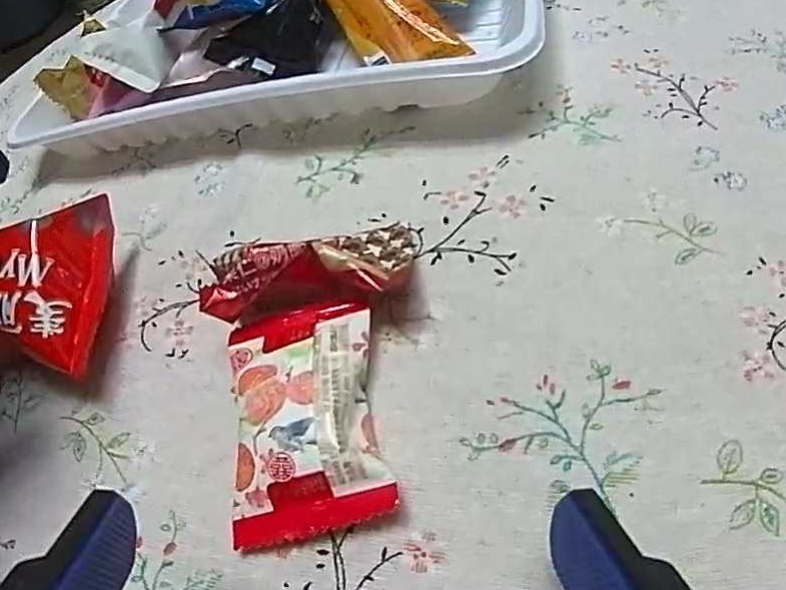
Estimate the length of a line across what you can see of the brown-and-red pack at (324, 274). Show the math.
True size ≈ 6.0 cm
Edge pixels: (198, 291), (415, 262)
Size in pixels = √((415 − 198)² + (291 − 262)²) = 219 px
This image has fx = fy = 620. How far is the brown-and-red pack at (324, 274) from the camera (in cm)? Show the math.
Distance from the camera = focal length × true size / size in pixels = 620 × 6.0 / 219 = 17.0 cm
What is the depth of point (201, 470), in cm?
15.9
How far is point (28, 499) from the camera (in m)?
0.169
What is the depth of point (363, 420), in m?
0.150
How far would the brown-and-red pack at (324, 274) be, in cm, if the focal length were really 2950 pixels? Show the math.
Distance from the camera = focal length × true size / size in pixels = 2950 × 6.0 / 219 = 80.8 cm
